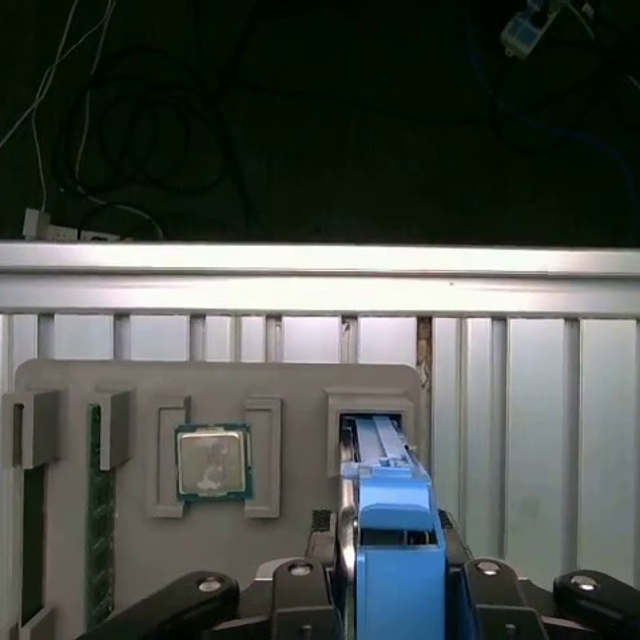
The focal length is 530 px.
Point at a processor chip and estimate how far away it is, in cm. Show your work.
Position in the image: (214, 460)
Edges: (213, 425), (213, 500)
Span in pixels = 500 - 425 = 75 px
Actual span: about 3.7 cm
Depth = focal length * actual span / span in pixels = 530 * 3.7 / 75 = 26.1 cm
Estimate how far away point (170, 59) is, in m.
1.101
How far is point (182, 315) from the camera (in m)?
0.277
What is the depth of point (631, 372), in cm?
28.5
